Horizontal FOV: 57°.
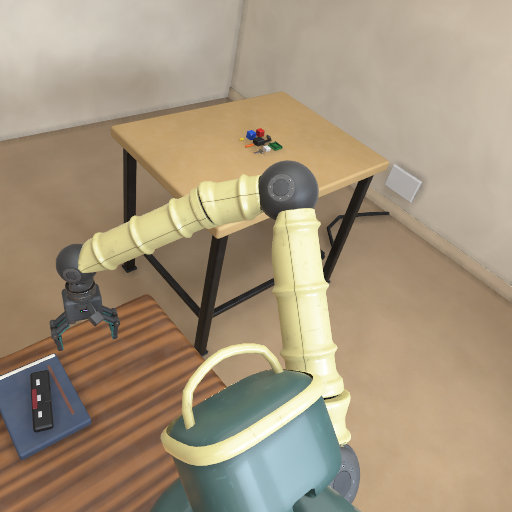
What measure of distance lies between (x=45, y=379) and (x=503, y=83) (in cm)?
243.0

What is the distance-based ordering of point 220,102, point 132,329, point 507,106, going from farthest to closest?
1. point 220,102
2. point 507,106
3. point 132,329

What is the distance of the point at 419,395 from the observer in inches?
83.32

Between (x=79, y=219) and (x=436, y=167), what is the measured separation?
207.0cm

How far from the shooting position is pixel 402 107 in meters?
2.799

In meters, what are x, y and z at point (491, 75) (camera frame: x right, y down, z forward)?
(1.197, -0.918, 2.371)

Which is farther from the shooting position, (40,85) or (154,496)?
(40,85)

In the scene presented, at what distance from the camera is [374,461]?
6.063ft

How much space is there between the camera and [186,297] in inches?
79.92

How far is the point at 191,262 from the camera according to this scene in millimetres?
2455

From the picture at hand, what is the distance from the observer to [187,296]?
2.035m

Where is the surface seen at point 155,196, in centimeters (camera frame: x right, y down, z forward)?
(-60.3, -35.7, 279.9)

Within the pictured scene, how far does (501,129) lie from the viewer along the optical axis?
2425 millimetres

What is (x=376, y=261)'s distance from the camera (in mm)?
2747

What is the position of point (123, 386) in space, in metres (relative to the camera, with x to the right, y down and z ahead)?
(-0.399, 0.392, 1.403)

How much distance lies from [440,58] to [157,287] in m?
1.941

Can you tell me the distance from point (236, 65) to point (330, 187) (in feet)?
7.769

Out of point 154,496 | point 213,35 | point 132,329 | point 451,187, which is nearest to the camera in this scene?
point 154,496

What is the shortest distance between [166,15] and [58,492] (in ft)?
9.660

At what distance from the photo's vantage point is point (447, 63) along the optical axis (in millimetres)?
2514

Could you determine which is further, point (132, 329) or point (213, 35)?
point (213, 35)

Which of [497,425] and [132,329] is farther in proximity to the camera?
[497,425]

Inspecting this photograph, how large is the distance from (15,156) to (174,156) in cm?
160.2
